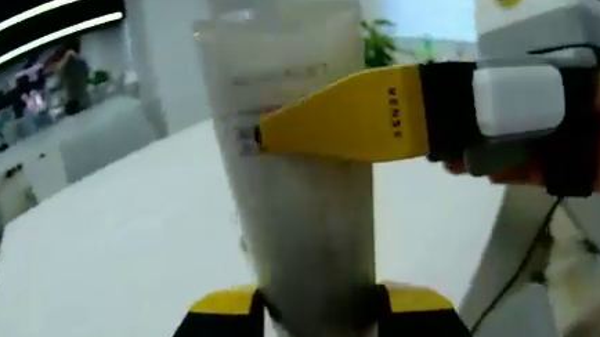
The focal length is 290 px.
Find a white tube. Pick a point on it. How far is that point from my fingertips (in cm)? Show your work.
Where the fingertips would meet: pixel (304, 273), depth: about 12.4 cm
White tube: pixel (304, 207), depth: about 8.3 cm
Ahead = object depth - fingertip depth = 8.3 - 12.4 = -4.1 cm
Right of the fingertips: about 0.1 cm
Down from the fingertips: about -3.7 cm
Straight-line distance = sqrt(ahead^2 + right^2 + down^2) = sqrt((-4.1)^2 + 0.1^2 + (-3.7)^2) = 5.5 cm
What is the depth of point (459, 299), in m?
0.349
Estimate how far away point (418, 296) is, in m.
0.091
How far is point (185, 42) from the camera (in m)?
2.511
